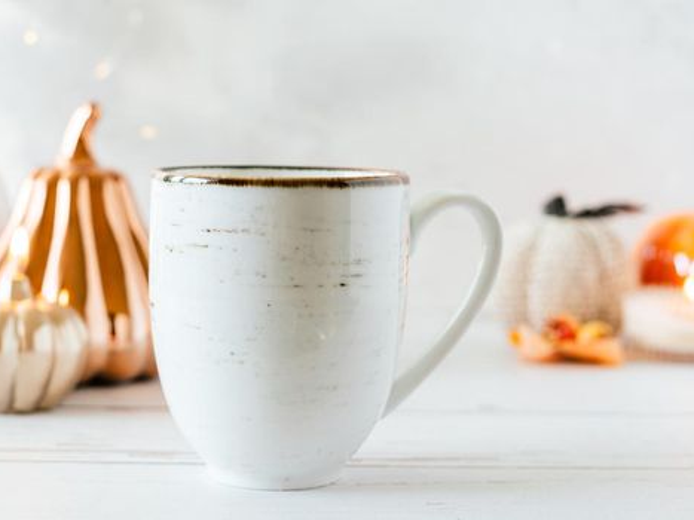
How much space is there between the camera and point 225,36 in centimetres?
105

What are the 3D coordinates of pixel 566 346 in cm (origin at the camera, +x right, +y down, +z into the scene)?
(17, 7, 88)

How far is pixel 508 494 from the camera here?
21.5 inches

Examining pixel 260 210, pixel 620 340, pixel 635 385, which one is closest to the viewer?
pixel 260 210

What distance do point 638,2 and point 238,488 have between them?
738 mm

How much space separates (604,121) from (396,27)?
0.23 meters

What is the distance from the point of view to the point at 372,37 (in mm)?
1059

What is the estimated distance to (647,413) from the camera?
726mm

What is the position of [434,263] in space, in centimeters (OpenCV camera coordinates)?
(9, 0, 112)

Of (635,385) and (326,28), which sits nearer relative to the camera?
(635,385)

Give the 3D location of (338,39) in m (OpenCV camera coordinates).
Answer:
(-0.01, -0.21, 1.05)

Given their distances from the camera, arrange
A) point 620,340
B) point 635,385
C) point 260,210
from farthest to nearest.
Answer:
point 620,340
point 635,385
point 260,210

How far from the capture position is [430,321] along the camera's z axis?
3.51 ft

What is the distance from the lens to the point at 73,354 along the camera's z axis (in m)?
0.68

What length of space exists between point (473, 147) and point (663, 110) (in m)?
0.19

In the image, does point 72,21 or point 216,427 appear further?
point 72,21

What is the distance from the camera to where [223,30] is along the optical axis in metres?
1.04

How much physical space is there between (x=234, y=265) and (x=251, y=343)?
4 cm

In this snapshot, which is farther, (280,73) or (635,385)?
(280,73)

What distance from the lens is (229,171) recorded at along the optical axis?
0.60 m

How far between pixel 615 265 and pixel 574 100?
0.68ft

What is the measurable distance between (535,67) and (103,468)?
2.20ft

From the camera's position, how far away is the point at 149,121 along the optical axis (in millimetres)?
1046
